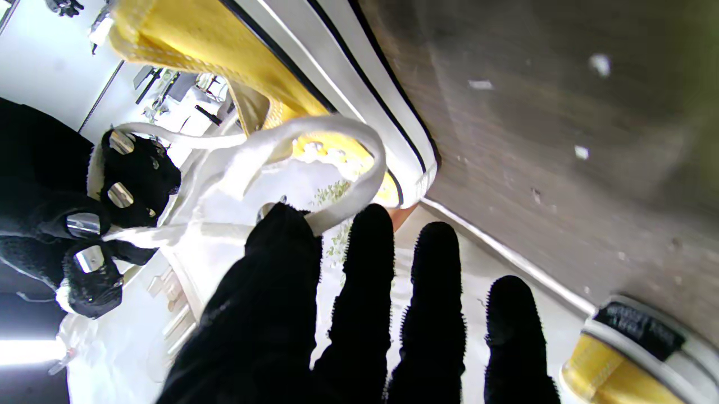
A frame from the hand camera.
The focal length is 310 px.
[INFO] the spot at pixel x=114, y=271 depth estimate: 6.2 in
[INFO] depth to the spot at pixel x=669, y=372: 6.1 in
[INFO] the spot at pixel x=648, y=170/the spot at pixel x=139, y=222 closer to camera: The spot at pixel x=648, y=170
